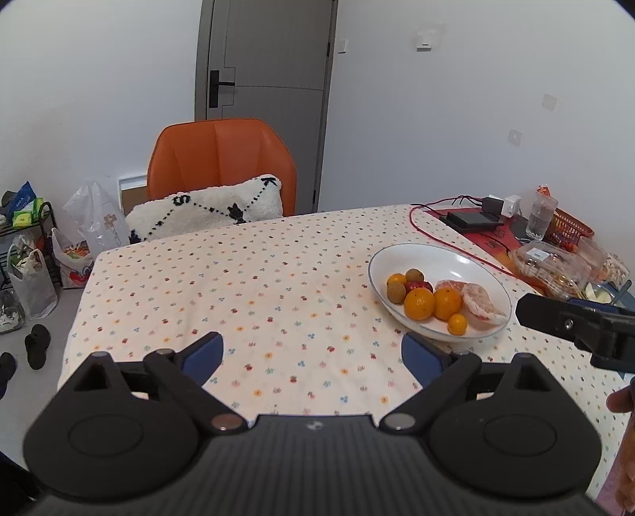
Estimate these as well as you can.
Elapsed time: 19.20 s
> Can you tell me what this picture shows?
A black robotic device is in front of a table with a patterned cloth and a white dish of fruit, with an orange chair and a grey door behind it.
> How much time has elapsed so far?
19.20 s
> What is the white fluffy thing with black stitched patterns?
A cushion
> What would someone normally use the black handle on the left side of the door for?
Opening and closing the door
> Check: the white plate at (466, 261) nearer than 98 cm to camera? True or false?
true
